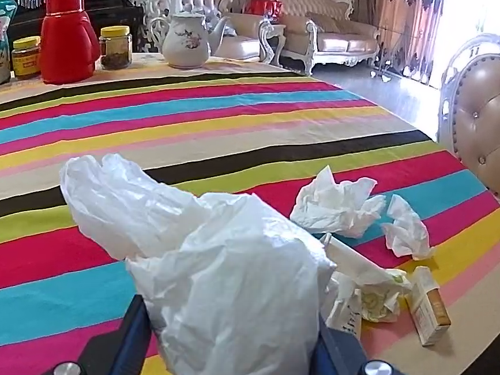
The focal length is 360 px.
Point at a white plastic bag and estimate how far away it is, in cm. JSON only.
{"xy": [229, 280], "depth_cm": 9.6}
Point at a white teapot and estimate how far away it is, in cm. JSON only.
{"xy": [188, 46], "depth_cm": 81.3}
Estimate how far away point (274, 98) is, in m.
0.71
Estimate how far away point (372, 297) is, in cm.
26.7
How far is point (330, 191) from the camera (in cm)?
35.9
